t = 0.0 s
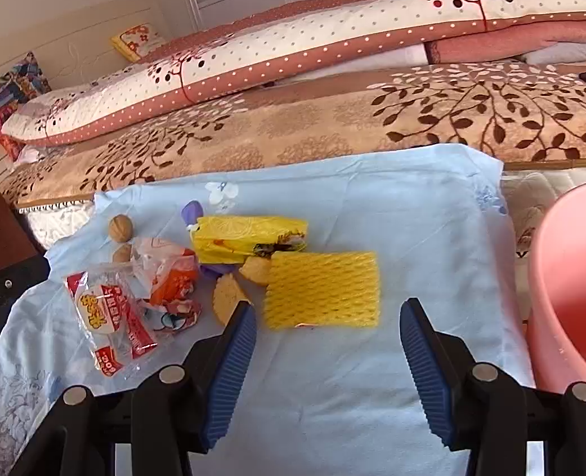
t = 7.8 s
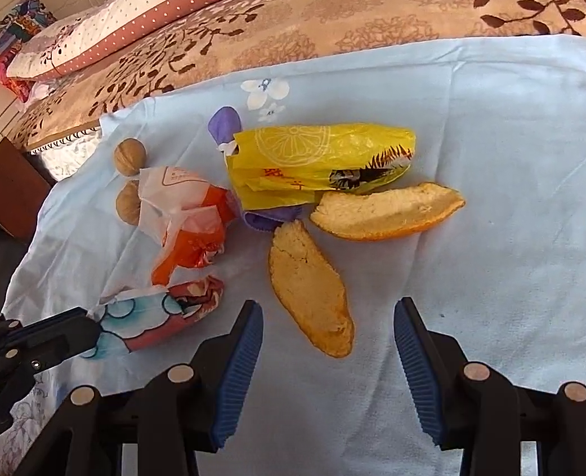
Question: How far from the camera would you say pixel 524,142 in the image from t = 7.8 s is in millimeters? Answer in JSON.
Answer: {"value_mm": 156}

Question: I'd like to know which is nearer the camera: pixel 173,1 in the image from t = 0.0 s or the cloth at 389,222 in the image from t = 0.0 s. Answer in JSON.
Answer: {"value": "cloth at 389,222 in the image from t = 0.0 s"}

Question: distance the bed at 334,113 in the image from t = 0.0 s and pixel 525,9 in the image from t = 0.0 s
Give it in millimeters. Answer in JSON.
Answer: {"value_mm": 386}

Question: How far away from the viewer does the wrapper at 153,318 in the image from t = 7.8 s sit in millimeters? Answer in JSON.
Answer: {"value_mm": 158}

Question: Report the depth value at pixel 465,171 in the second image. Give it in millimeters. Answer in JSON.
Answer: {"value_mm": 164}

